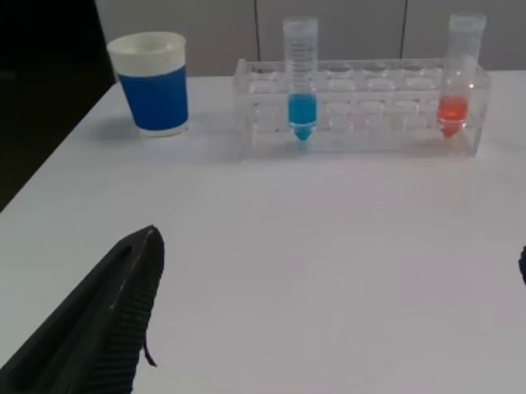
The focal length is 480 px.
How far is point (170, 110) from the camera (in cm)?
50.0
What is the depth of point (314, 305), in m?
0.315
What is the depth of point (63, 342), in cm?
8.3
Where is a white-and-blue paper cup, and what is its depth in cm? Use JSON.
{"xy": [148, 53], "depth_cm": 45.2}
